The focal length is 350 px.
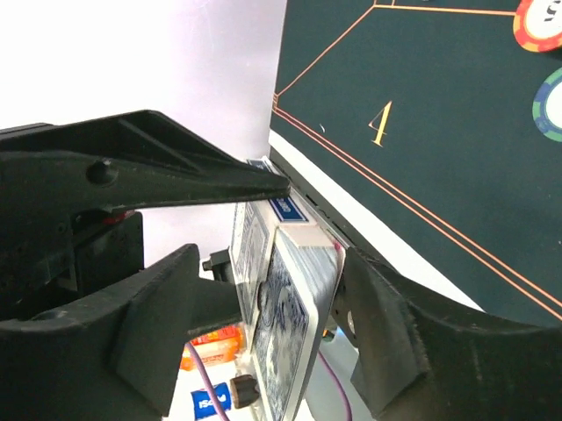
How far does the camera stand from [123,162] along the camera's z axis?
0.394ft

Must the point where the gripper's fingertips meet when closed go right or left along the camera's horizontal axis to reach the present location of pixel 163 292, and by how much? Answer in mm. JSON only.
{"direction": "left", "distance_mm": 32}

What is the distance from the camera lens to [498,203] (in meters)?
0.239

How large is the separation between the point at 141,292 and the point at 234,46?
0.539m

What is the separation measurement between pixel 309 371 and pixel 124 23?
0.539 meters

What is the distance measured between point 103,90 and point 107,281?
43.8cm

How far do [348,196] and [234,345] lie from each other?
55.3cm

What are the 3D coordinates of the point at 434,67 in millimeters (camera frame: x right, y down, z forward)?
(126, -116, 279)

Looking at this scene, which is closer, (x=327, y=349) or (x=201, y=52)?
(x=327, y=349)

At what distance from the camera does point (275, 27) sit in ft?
1.827

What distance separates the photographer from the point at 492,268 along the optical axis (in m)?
0.246

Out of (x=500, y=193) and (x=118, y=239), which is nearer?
(x=118, y=239)

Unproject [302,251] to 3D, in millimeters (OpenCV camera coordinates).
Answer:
(8, 14, 113)

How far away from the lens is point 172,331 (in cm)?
11.4

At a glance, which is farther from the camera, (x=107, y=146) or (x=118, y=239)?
(x=118, y=239)

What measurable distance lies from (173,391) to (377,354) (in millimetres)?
69

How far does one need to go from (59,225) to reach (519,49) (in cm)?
27.7

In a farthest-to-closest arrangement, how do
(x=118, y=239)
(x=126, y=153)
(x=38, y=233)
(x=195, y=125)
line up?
(x=195, y=125), (x=118, y=239), (x=126, y=153), (x=38, y=233)

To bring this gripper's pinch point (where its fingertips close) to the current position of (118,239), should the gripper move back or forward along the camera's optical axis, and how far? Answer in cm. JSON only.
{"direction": "forward", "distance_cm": 2.8}

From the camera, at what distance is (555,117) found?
0.180m

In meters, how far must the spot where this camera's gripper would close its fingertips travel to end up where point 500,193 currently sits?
0.181

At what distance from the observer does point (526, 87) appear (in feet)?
0.710

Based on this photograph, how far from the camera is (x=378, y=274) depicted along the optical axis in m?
0.107

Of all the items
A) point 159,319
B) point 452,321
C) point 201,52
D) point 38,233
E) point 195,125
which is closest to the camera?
point 452,321

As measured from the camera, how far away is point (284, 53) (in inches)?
20.81

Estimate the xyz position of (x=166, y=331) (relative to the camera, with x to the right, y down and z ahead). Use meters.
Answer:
(-0.035, 0.039, 0.108)

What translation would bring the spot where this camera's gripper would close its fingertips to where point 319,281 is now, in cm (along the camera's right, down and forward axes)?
(1.5, 0.2, -4.8)
